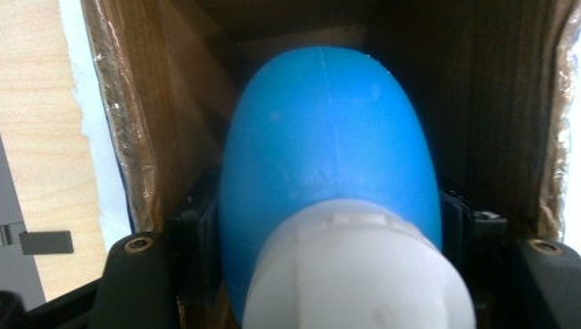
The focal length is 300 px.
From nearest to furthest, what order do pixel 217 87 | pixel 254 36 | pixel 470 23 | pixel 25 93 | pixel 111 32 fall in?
pixel 111 32
pixel 470 23
pixel 217 87
pixel 254 36
pixel 25 93

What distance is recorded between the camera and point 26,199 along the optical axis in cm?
26.0

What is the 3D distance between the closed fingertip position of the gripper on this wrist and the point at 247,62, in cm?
13.7

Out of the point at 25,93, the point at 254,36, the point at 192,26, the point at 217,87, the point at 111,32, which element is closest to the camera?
the point at 111,32

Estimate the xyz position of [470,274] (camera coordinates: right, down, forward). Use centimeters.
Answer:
(4.3, 2.6, 7.0)

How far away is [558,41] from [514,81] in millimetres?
12

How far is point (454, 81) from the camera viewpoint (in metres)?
0.098

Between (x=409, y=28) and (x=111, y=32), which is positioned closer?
(x=111, y=32)

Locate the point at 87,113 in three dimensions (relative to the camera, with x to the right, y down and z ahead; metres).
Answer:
(-0.160, -0.041, 0.232)

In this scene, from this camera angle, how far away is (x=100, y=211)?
0.813 ft

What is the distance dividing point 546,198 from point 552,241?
1.2 centimetres

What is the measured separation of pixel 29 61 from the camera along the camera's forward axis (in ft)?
0.772

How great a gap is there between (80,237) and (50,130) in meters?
0.096

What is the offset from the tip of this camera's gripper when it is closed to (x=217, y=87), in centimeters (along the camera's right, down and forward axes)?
(-4.4, -4.4, 2.7)

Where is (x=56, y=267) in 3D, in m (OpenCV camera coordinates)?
(-0.216, 0.095, 0.272)

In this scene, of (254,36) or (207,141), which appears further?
(254,36)

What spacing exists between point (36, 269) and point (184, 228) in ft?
1.014

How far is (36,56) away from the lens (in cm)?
23.4

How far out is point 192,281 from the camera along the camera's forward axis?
0.071 metres

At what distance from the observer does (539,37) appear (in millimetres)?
65

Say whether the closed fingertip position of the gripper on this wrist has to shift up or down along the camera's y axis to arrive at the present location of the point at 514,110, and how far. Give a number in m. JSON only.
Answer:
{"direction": "up", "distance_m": 0.021}

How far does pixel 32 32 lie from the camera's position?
0.231 metres

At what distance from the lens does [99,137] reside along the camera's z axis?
23.5cm

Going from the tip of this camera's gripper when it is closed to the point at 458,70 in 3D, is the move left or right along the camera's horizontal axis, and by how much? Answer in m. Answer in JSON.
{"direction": "right", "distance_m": 0.044}

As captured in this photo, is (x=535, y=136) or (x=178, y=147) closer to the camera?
(x=535, y=136)

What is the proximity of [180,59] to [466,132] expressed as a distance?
0.312 feet

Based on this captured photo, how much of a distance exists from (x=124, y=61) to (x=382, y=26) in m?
0.149
